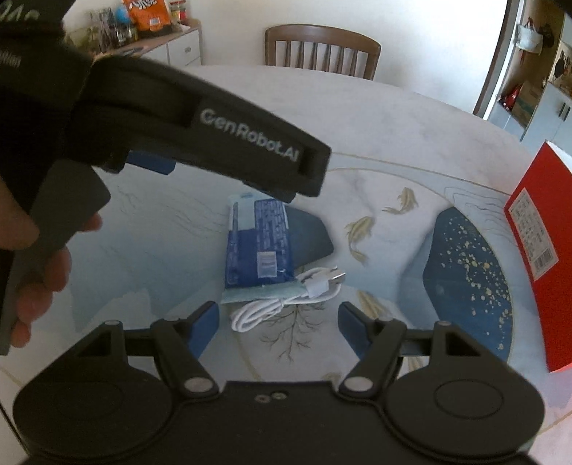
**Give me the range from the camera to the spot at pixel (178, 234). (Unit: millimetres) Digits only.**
198

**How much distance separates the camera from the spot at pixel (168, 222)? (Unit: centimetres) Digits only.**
20.5

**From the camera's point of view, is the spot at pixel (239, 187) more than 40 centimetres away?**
No

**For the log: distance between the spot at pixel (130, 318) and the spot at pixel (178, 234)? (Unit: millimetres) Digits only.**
75

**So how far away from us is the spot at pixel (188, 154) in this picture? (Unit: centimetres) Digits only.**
6.4

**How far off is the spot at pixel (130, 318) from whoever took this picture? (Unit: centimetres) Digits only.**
15.1

